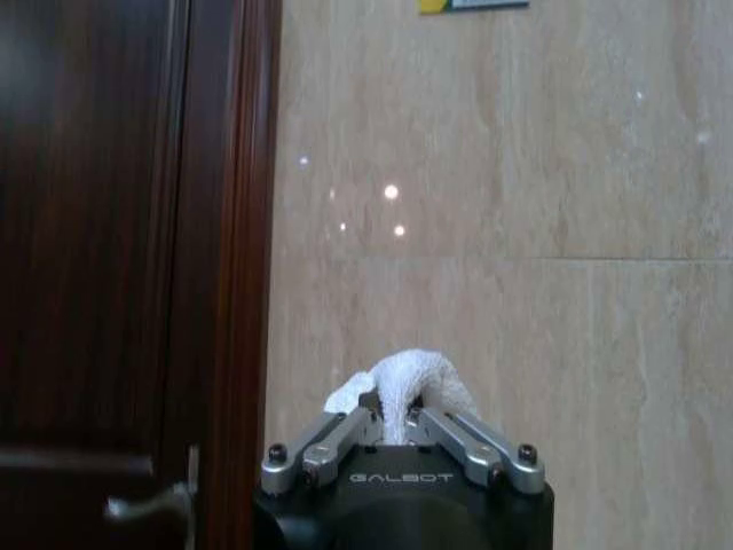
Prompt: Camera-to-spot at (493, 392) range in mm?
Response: approx. 349 millimeters

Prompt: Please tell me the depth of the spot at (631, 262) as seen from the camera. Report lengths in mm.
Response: approx. 346 millimeters

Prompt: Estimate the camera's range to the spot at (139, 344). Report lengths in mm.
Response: approx. 505 millimeters

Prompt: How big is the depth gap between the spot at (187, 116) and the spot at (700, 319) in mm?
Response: approx. 196 millimeters

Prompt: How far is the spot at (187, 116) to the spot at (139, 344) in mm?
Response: approx. 250 millimeters

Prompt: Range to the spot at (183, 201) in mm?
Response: approx. 516 millimeters

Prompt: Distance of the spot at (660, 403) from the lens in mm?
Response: approx. 329 millimeters

